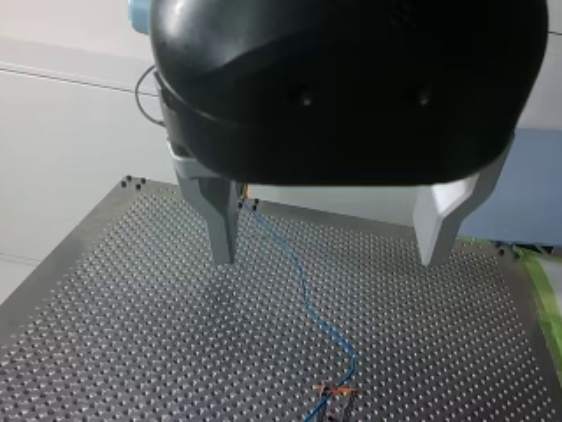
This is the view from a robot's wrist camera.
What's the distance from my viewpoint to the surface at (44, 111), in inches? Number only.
63.0
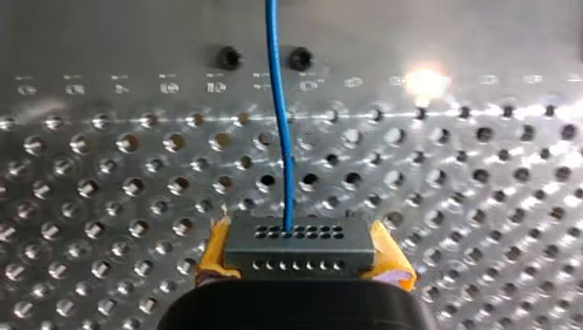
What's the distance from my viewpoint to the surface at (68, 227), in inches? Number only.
7.6
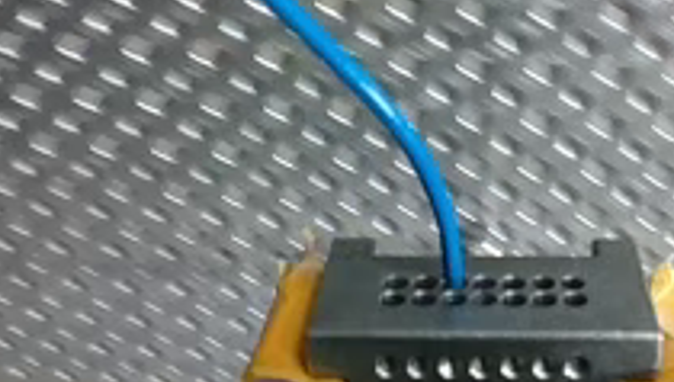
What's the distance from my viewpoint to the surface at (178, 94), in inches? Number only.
12.2
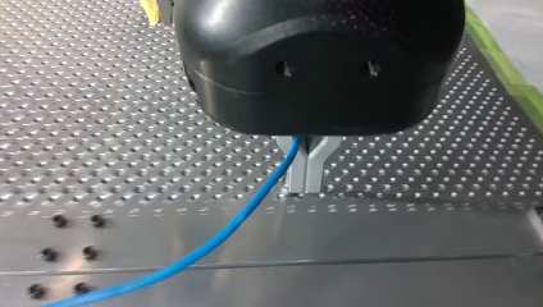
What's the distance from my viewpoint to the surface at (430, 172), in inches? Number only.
16.5
